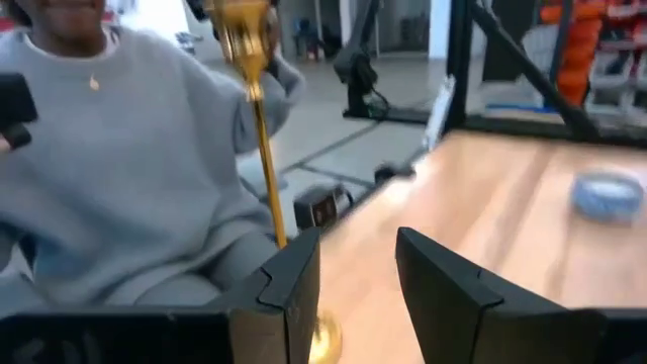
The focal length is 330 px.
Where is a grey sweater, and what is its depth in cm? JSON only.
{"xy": [126, 198], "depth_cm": 52.4}
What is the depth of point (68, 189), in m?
0.476
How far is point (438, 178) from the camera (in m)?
0.503
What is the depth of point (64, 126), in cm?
46.2
